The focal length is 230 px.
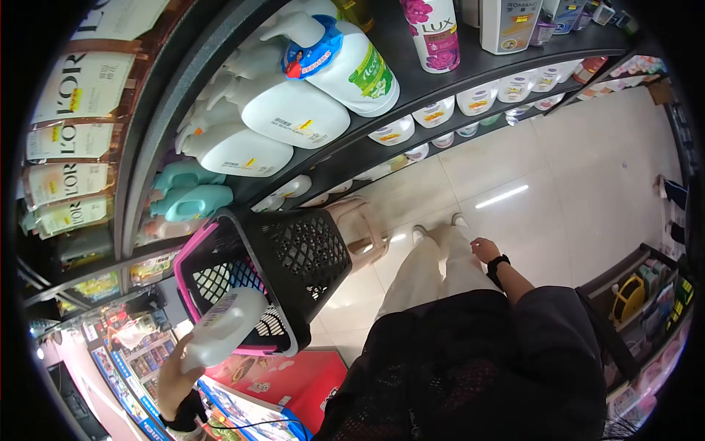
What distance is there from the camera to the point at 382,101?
0.310 m

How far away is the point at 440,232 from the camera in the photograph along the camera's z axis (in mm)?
1195

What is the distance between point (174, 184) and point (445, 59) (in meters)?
0.605

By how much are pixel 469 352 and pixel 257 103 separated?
46.5cm

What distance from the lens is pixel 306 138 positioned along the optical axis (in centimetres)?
35.0

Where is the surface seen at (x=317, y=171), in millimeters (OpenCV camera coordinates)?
(-160, -204, 816)

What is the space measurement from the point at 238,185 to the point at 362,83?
443mm

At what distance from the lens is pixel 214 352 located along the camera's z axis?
271 mm

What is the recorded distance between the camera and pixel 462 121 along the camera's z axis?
617 mm

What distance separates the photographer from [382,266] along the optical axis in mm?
1359

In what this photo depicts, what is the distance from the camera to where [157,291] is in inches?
49.03

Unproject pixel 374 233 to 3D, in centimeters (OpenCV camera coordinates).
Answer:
(7.1, 3.7, 120.1)

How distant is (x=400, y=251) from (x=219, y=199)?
1030 mm

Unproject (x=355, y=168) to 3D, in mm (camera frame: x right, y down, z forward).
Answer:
(-18, -205, 784)

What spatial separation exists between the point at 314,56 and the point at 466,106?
20.17 inches

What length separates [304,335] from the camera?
1.462 feet

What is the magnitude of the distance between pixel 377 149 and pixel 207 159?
0.550 metres

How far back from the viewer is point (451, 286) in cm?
51.9
